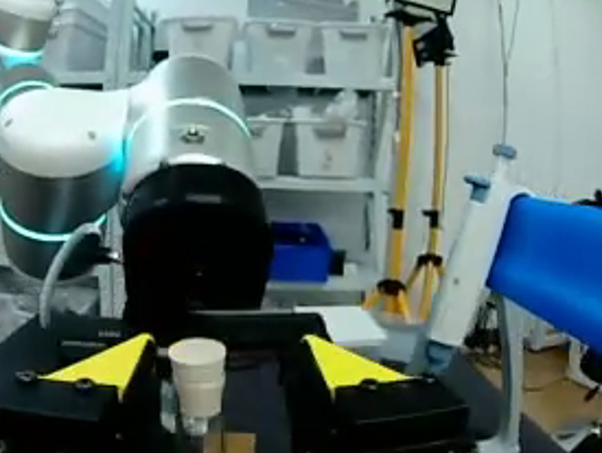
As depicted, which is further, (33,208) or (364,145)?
(364,145)

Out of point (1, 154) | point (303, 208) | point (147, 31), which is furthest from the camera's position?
point (303, 208)

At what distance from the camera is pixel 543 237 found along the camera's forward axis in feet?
0.862

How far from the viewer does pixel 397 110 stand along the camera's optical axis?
176.9cm

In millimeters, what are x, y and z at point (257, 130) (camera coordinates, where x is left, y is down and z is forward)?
(164, -366, 1725)

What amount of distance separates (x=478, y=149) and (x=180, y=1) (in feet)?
6.037

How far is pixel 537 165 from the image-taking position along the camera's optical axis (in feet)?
8.294

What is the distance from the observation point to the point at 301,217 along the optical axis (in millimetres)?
2421

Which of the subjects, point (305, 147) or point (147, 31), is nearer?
point (305, 147)

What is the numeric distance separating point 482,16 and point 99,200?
2.666 meters

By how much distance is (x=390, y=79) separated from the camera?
1.795 metres

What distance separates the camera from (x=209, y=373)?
15.7 centimetres

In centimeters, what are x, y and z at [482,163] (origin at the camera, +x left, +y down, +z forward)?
(-104.5, -33.4, 248.1)

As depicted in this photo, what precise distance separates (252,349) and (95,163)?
0.628ft

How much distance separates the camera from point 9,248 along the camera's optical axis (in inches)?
13.51

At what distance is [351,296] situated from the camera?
2342 millimetres

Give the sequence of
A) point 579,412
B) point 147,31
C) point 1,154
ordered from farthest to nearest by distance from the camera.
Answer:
1. point 147,31
2. point 579,412
3. point 1,154

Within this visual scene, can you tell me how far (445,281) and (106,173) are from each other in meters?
0.259

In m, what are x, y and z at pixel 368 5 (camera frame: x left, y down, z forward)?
(-0.402, -1.184, 2.298)

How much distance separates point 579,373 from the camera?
1.919 metres

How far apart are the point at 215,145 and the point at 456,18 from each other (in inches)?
99.97

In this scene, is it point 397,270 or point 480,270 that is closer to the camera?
point 480,270

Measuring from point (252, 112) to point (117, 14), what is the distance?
0.797 metres
